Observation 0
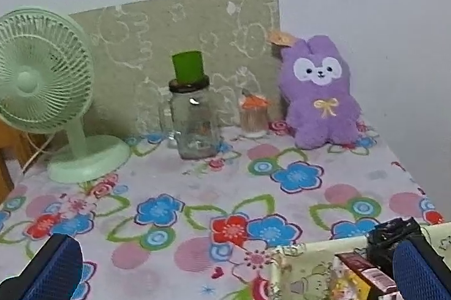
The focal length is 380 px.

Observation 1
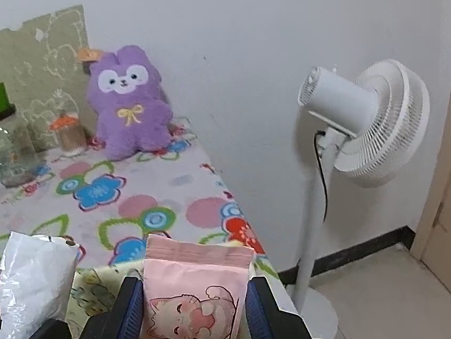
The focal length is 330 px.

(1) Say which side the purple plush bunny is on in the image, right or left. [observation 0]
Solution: Right.
